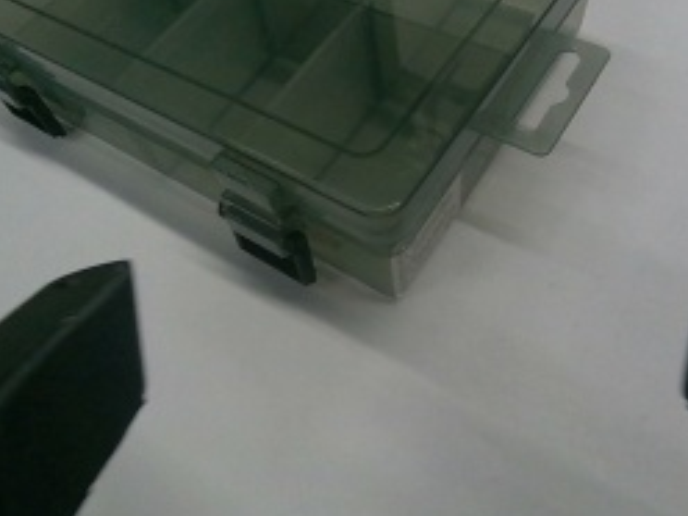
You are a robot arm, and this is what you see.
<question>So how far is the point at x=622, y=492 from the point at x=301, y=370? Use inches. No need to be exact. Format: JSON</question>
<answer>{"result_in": 3}</answer>
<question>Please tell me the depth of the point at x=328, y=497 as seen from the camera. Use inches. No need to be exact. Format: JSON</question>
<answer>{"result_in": 6}</answer>
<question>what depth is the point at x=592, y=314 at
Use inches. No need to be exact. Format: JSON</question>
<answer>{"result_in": 7}</answer>
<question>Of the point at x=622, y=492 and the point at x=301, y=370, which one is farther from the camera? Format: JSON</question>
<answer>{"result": "point at x=301, y=370"}</answer>
